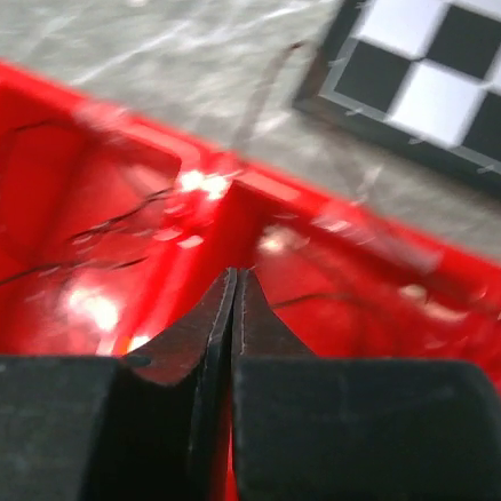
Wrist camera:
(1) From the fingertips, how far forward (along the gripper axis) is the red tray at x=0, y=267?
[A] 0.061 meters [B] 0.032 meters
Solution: A
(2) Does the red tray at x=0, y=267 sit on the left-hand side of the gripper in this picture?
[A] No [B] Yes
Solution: B
